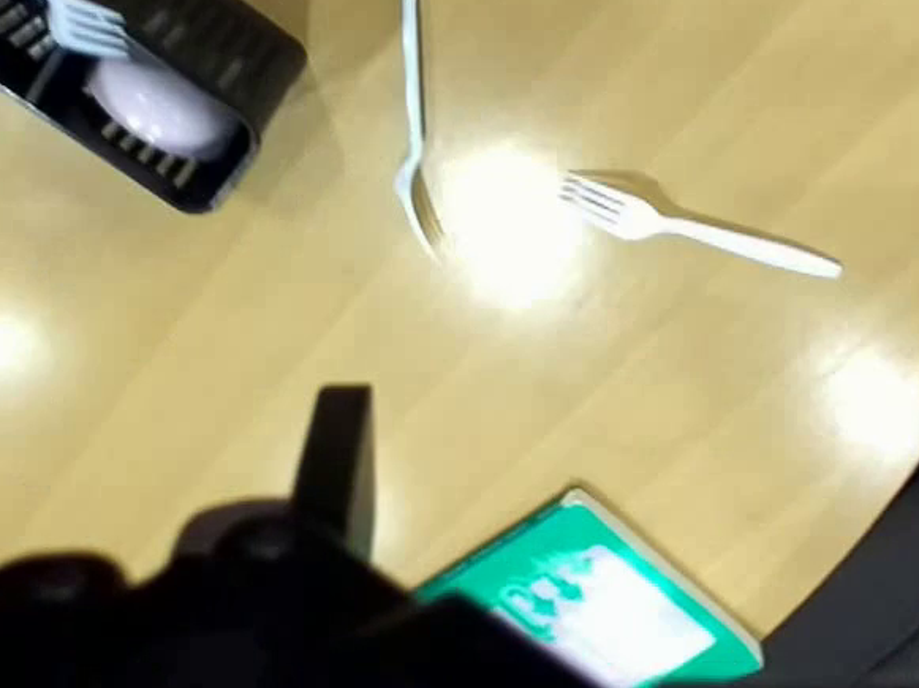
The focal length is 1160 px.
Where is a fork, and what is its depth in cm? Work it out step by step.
Pixel: (614, 211)
Edges: (558, 193), (816, 276)
Apparent size = sqrt((816 - 558)^2 + (276 - 193)^2) = 271 px
Actual size: about 15.2 cm
Distance = focal length * actual size / apparent size = 1160 * 15.2 / 271 = 65.1 cm
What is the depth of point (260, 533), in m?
0.115
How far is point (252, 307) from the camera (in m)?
0.705
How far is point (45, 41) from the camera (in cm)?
54.3
